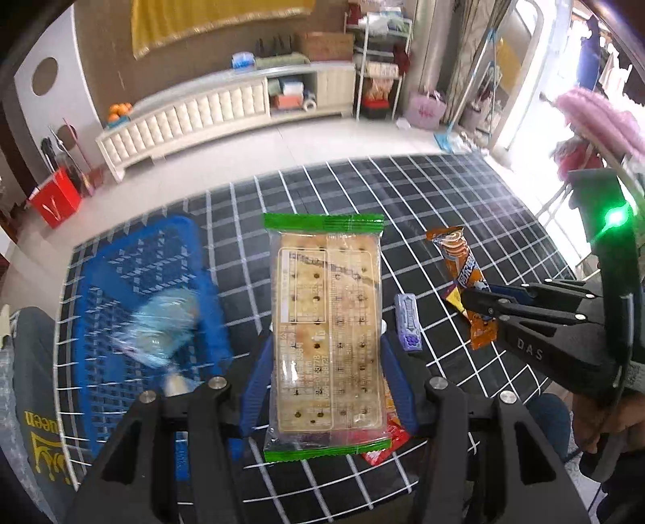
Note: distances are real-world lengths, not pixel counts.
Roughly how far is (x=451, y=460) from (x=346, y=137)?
5.157 feet

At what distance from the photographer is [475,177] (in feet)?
1.668

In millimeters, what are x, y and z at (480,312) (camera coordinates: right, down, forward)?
(115, 32, 157)

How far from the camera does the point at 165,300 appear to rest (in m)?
0.243

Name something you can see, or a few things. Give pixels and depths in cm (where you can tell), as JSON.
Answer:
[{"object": "purple gum pack", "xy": [409, 323], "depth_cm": 29.5}, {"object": "orange stick", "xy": [460, 258], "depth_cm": 17.8}, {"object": "low white cabinet", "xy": [202, 117], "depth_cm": 113.4}, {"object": "blurred clear-blue packet", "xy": [161, 331]}, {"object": "clear cracker pack", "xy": [327, 331]}, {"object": "blue basket", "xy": [133, 274], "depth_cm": 26.8}]

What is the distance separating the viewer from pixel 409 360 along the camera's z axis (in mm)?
90

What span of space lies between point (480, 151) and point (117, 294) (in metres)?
2.031

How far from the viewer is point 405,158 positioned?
521 millimetres

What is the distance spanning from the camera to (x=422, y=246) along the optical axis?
38.4 cm

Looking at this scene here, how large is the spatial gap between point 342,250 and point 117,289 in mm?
308

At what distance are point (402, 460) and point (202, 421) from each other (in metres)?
0.275

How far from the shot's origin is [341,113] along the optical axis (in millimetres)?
1480

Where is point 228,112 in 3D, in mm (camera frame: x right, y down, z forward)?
(-589, -949, 1185)

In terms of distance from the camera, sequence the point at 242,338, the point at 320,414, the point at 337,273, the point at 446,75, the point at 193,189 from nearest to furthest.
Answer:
the point at 320,414, the point at 337,273, the point at 242,338, the point at 193,189, the point at 446,75

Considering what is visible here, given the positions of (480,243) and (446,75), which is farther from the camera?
(446,75)

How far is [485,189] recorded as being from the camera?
0.488m

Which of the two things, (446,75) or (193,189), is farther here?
(446,75)

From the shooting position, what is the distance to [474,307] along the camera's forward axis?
0.537 feet
